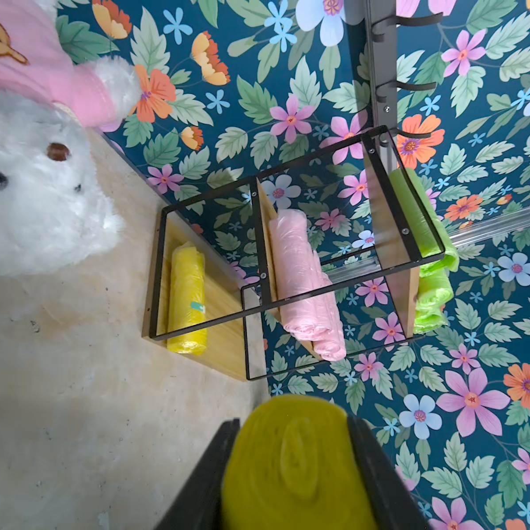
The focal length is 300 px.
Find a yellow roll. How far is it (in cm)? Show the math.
Location: (292, 479)
Opposite edges: (228, 462), (355, 462)
Apparent size = 355 - 228 = 127 px
Physical size: about 3.1 cm
Depth = focal length * physical size / apparent size = 300 * 3.1 / 127 = 7.3 cm
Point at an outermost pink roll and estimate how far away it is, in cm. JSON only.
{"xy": [295, 262], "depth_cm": 37.9}
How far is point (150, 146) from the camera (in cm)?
47.3
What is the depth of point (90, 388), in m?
0.293
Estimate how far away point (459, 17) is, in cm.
39.3
